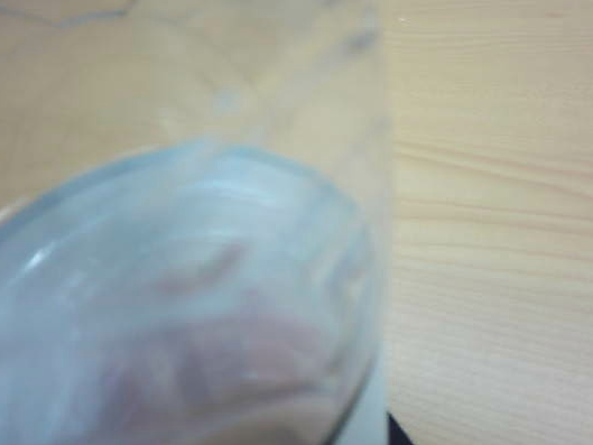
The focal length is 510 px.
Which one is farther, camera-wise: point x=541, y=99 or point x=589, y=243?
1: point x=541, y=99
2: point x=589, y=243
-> 1
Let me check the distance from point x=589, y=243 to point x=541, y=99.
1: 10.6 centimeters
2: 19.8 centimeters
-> 1
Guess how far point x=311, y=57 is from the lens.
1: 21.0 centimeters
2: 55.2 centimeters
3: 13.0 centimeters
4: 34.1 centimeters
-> 4
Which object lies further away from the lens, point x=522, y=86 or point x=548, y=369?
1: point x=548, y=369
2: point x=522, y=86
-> 2
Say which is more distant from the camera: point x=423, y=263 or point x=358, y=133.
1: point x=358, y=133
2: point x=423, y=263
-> 1
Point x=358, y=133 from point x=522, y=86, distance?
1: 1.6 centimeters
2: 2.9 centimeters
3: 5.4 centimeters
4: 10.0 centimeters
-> 4
